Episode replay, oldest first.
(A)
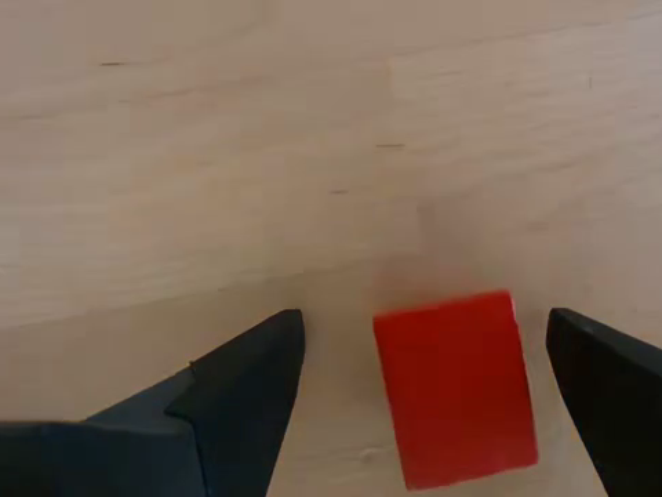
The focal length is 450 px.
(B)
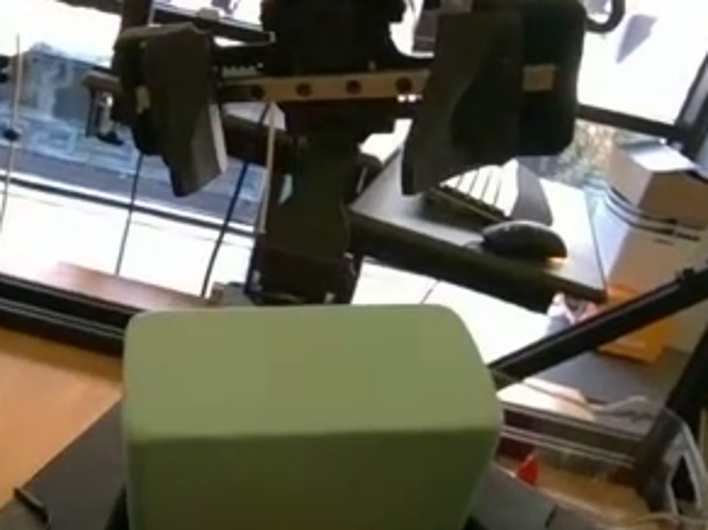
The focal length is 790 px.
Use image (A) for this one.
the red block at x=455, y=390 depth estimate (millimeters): 83
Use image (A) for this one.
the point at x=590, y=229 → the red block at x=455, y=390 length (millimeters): 53
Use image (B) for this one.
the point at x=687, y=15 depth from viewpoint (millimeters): 3301
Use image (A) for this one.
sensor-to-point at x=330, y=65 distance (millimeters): 96
